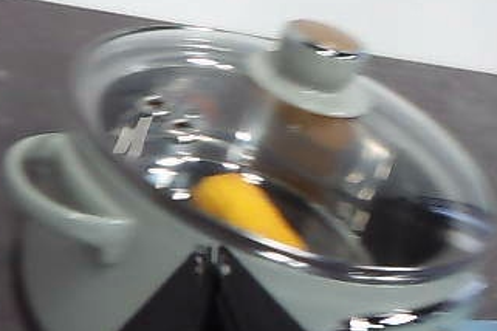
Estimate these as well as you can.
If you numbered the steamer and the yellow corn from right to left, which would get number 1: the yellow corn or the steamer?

The yellow corn.

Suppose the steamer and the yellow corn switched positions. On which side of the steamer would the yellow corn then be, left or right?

Left.

